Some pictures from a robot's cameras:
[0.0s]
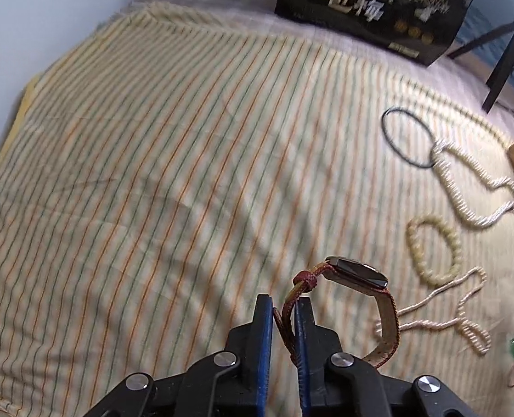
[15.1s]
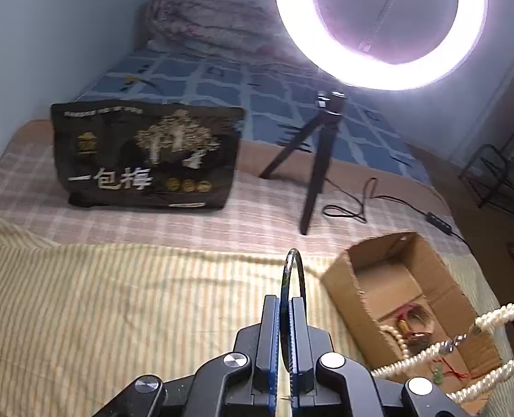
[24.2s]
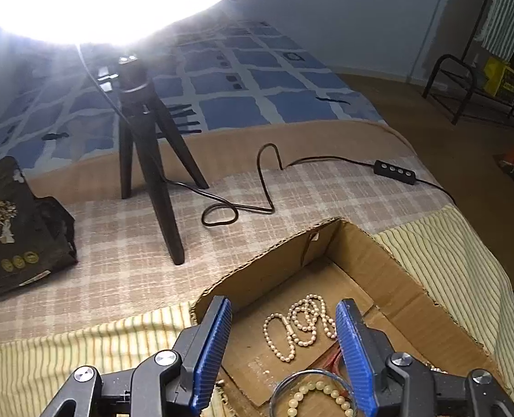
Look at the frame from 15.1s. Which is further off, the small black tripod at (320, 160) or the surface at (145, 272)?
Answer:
The small black tripod at (320, 160)
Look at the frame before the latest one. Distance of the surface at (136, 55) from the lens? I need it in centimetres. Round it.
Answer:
86 cm
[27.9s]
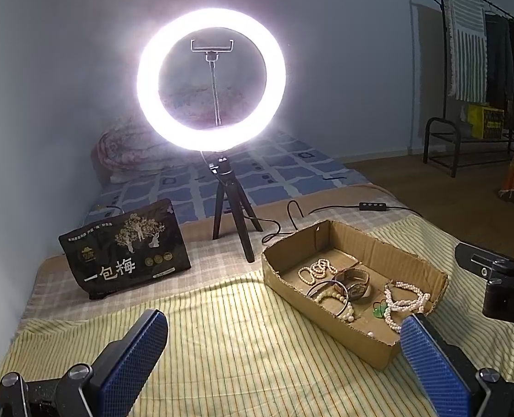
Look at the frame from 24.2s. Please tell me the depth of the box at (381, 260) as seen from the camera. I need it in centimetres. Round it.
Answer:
24 cm
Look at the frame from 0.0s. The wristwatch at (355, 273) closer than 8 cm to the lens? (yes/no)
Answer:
No
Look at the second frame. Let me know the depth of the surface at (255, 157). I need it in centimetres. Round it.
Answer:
51 cm
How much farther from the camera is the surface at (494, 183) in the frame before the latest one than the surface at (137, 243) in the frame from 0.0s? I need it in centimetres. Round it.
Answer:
89 cm
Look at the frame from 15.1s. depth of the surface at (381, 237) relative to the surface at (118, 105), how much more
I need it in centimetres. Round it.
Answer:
7 cm
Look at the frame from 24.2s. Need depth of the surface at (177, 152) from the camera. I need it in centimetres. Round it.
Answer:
30 cm
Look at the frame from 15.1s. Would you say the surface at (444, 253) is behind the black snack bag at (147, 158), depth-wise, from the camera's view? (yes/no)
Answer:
Yes
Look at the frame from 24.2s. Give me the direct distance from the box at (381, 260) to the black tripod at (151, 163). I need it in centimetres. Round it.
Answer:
22 cm
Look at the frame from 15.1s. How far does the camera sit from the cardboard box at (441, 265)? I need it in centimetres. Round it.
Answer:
34 cm
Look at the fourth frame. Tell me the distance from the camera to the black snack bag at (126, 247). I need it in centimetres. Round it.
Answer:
49 cm
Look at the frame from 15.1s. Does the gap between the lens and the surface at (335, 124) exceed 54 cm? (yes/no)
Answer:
No
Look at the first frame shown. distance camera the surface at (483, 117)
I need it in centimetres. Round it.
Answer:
30 cm
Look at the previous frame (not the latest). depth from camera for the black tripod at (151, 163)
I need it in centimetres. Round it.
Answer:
24 cm
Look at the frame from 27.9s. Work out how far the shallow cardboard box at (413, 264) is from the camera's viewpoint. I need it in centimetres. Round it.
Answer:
39 cm
